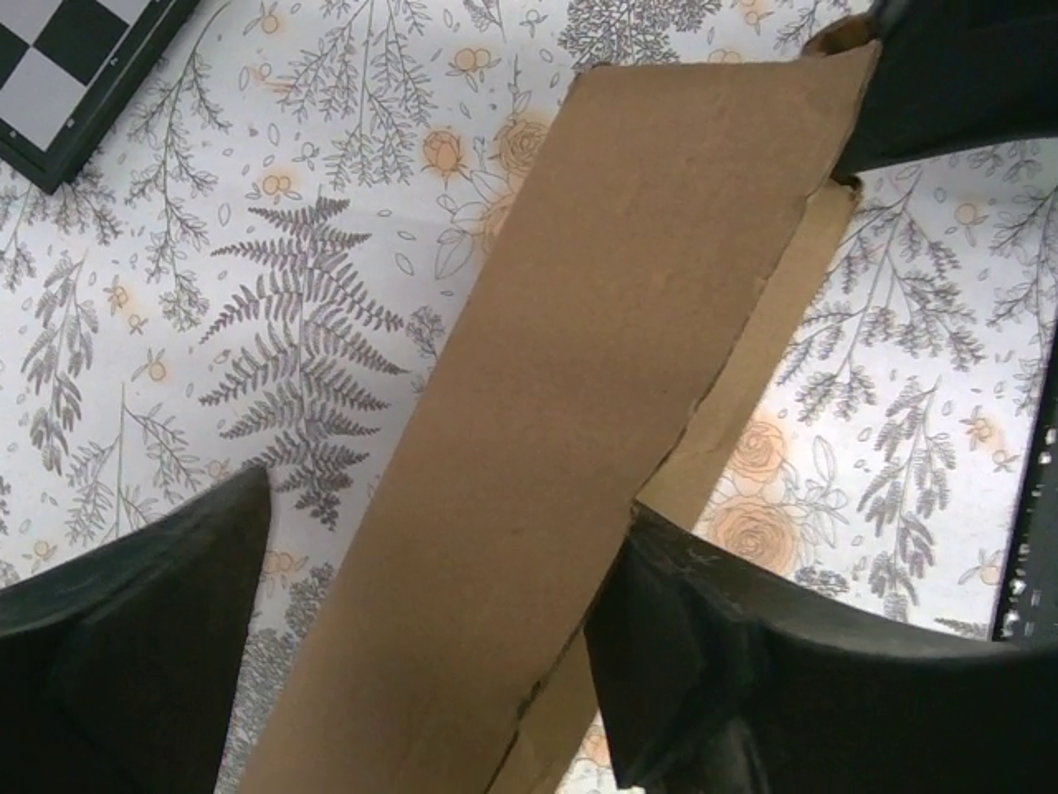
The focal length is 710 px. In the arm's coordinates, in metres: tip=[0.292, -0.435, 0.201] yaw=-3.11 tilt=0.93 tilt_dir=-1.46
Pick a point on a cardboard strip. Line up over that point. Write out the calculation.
Cardboard strip: at (586, 331)
Going straight down, the gripper lands at: (417, 494)
Offset right in the image ≈ 0.032 m
Offset up in the image ≈ 0.031 m
Image right, in the arm's axes = (cos(yaw), sin(yaw)) = (cos(-3.11), sin(-3.11)) = (-1.000, -0.032)
Image up, in the arm's axes = (-sin(yaw), cos(yaw)) = (0.032, -1.000)
Move = offset right * image right + offset up * image up = 0.032 * (-1.000, -0.032) + 0.031 * (0.032, -1.000) = (-0.031, -0.032) m
New position = tip + move = (0.292, -0.435) + (-0.031, -0.032) = (0.261, -0.467) m
Distance to move = sqrt((-0.031)^2 + (-0.032)^2) = 0.045 m
Lined up before moving (within 0.02 m)? 0.045 >= 0.02, so no
